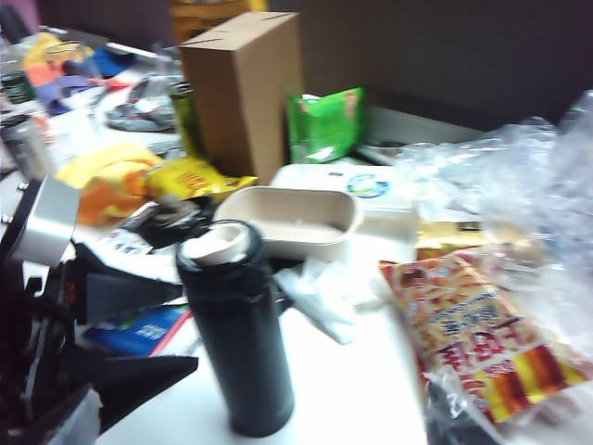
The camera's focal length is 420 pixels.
closer: the spot at pixel <260, 133> or the spot at pixel <274, 364>: the spot at pixel <274, 364>
the spot at pixel <563, 168> distance from viewpoint: 40.5 cm
viewer distance to the spot at pixel <293, 274>: 51.7 cm
the spot at pixel <469, 97> depth from viewpoint: 67.2 cm
sensor-to-spot at pixel <228, 20> distance: 68.4 cm
the spot at pixel <287, 372> camera range: 36.1 cm
d(the spot at pixel <274, 364>, the spot at pixel <469, 97>): 54.1 cm
